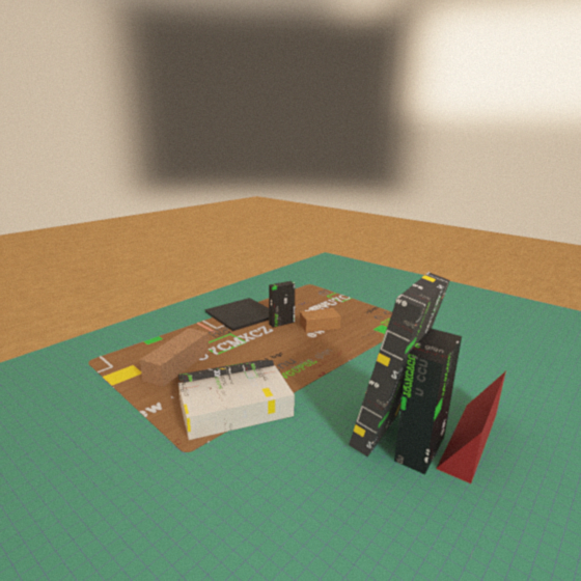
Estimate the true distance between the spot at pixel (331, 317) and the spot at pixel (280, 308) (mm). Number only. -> 90
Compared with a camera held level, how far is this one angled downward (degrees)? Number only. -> 21
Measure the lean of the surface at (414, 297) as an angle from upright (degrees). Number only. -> 79
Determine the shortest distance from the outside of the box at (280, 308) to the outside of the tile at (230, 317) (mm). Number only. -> 15
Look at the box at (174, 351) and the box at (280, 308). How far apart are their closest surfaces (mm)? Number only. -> 131
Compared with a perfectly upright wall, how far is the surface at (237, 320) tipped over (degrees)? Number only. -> 90
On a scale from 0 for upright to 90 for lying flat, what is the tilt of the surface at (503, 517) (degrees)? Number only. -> 90
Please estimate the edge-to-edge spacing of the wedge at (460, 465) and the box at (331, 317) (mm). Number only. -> 258
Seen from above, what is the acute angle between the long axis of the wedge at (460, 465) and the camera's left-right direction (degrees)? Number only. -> 56
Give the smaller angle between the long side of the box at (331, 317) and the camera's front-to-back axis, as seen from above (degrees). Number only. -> 73
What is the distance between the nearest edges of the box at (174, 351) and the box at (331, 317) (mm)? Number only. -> 170
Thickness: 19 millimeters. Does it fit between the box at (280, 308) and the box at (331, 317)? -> Nope.
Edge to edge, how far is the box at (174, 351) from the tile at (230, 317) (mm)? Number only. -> 78
